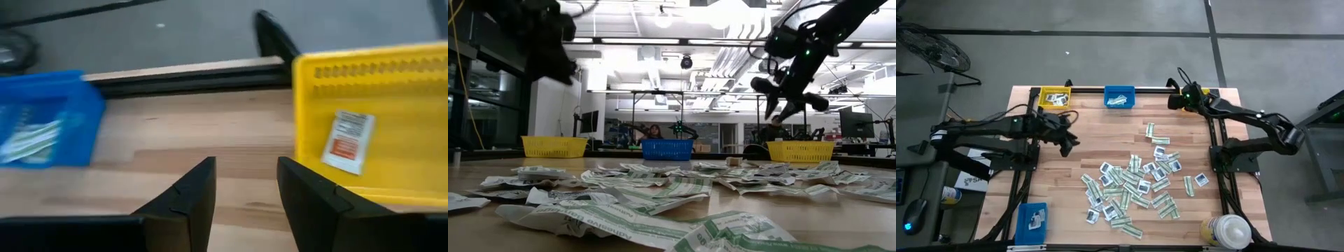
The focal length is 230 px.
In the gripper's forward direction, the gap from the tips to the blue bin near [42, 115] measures 21.6 cm.
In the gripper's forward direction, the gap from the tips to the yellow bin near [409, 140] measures 8.1 cm.
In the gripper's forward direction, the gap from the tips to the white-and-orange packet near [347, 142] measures 9.3 cm.
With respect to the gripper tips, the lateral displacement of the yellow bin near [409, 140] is 14.4 cm to the right.
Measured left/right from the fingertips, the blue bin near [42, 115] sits 28.0 cm to the left.
